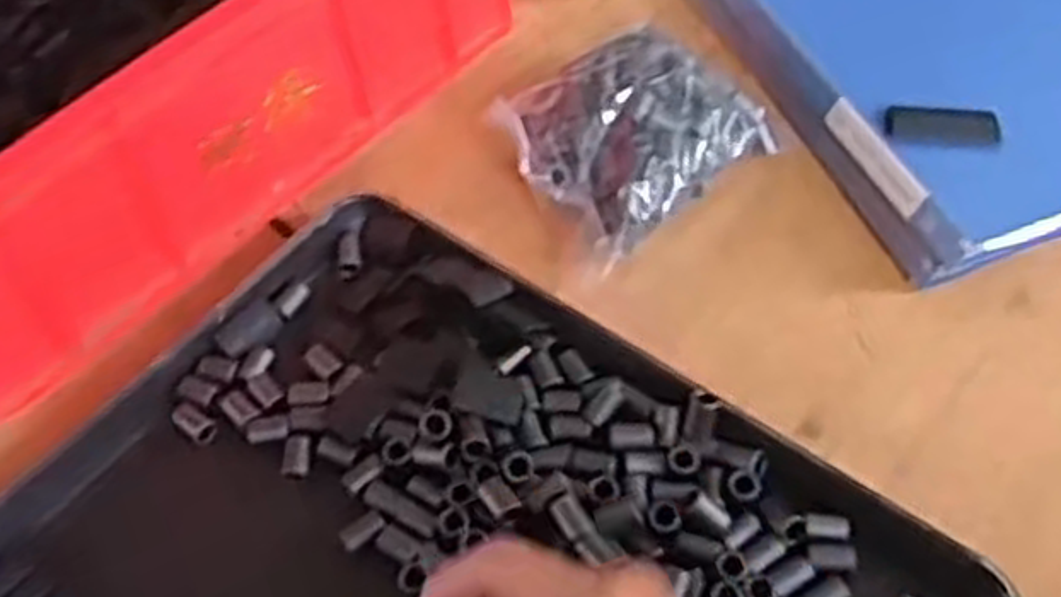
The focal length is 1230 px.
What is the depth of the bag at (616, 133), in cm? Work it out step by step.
Edges: (540, 197), (722, 72)
Real size ≈ 12.6 cm
Size in pixels = √((722 − 540)² + (197 − 72)²) = 221 px
Depth = focal length × real size / size in pixels = 1230 × 12.6 / 221 = 70.1 cm
